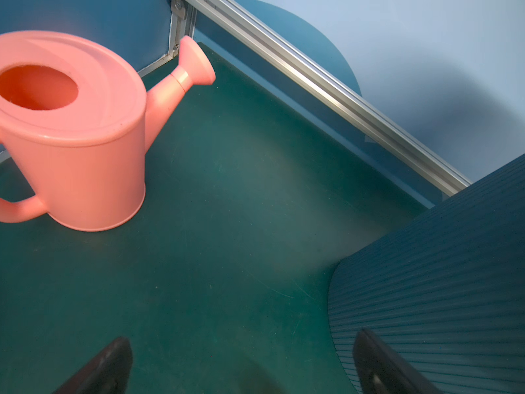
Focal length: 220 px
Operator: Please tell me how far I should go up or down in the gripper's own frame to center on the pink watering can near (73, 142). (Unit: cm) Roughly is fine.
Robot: The gripper should go 7 cm up.
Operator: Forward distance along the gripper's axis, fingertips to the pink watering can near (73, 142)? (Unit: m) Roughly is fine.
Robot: 0.07 m ahead.
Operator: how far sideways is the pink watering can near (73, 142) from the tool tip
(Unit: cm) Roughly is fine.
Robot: Probably 9 cm left.
